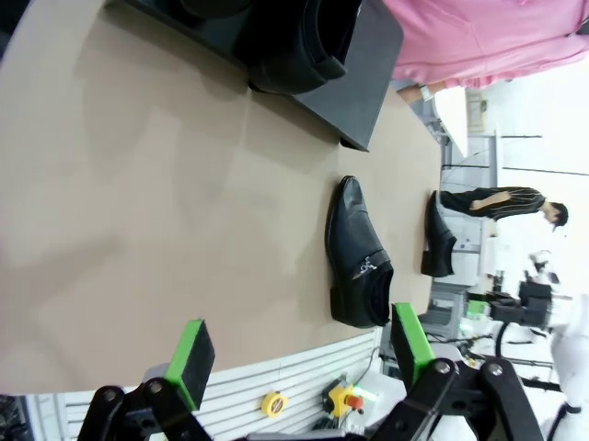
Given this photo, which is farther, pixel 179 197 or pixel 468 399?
pixel 179 197

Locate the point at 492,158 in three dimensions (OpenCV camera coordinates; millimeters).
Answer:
(1897, -651, 2812)

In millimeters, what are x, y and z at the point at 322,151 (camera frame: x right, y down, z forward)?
(44, -126, 554)

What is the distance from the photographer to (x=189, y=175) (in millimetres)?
361

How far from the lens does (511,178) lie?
320.6 cm

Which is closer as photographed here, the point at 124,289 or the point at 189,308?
the point at 124,289

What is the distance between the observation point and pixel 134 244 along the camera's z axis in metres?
0.314

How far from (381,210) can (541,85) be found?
3.892 meters

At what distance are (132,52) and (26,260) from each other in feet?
0.758

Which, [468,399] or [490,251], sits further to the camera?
[490,251]

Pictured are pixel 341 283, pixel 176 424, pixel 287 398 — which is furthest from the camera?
pixel 287 398

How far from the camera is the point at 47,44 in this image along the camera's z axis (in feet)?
0.705

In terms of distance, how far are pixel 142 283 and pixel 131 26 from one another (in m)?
0.276

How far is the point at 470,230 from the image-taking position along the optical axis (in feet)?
10.707

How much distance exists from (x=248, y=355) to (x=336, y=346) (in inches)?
19.97

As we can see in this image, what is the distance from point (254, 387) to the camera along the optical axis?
65.3cm

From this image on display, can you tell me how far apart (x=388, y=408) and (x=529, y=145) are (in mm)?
3543

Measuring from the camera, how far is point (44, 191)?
0.237 m

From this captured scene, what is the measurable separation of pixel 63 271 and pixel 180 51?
26.8cm

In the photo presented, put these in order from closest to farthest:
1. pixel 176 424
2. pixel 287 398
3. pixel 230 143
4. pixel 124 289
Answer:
pixel 176 424, pixel 124 289, pixel 230 143, pixel 287 398

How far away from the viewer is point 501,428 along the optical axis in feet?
0.222

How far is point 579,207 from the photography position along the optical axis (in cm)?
264.6

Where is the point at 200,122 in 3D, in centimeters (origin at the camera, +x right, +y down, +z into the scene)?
(-11.2, -12.0, 36.5)
